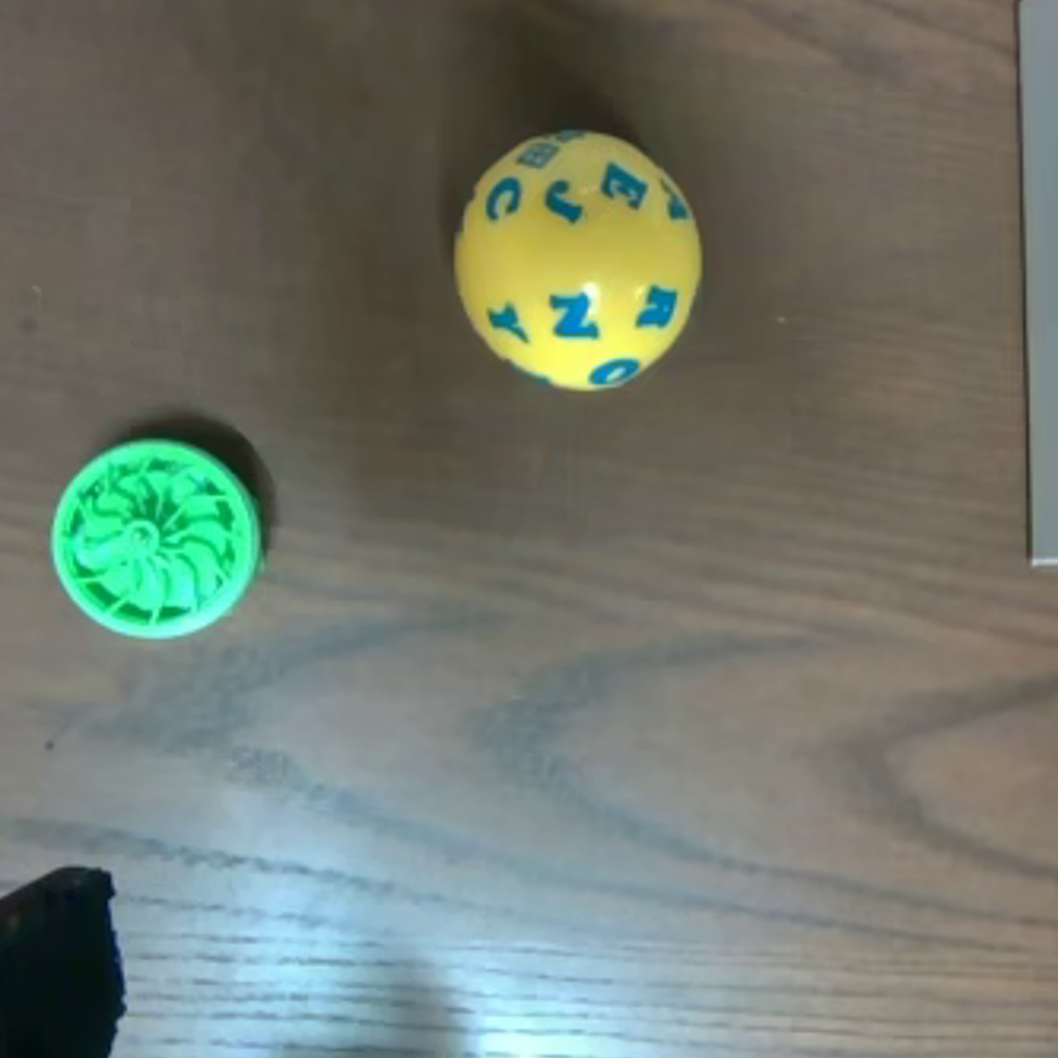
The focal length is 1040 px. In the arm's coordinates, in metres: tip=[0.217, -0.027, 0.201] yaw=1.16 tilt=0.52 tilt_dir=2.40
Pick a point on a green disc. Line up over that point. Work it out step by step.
Green disc: pixel (154, 529)
Going straight down, the gripper lands at: (460, 702)
Error right in the image ≈ -0.081 m
Error up in the image ≈ 0.049 m
Image right, in the arm's axes = (cos(yaw), sin(yaw)) = (cos(1.16), sin(1.16)) = (0.399, 0.917)
Image up, in the arm's axes = (-sin(yaw), cos(yaw)) = (-0.917, 0.399)
Move = error right × image right + error up × image up = -0.081 × (0.399, 0.917) + 0.049 × (-0.917, 0.399) = (-0.077, -0.055) m
New position = tip + move = (0.217, -0.027) + (-0.077, -0.055) = (0.140, -0.082) m
Length of the move = √((-0.077)² + (-0.055)²) = 0.095 m
Lined up before the move (within 0.02 m)? 0.095 ≥ 0.02, so no
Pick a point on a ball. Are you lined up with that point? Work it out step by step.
Ball: pixel (576, 246)
Going straight down, the gripper lands at: (460, 702)
Error right in the image ≈ 0.023 m
Error up in the image ≈ 0.115 m
Image right, in the arm's axes = (cos(yaw), sin(yaw)) = (cos(1.16), sin(1.16)) = (0.399, 0.917)
Image up, in the arm's axes = (-sin(yaw), cos(yaw)) = (-0.917, 0.399)
Move = error right × image right + error up × image up = 0.023 × (0.399, 0.917) + 0.115 × (-0.917, 0.399) = (-0.096, 0.067) m
New position = tip + move = (0.217, -0.027) + (-0.096, 0.067) = (0.121, 0.040) m
Length of the move = √((-0.096)² + 0.067²) = 0.117 m
Lined up (within 0.02 m)? 0.117 ≥ 0.02, so no
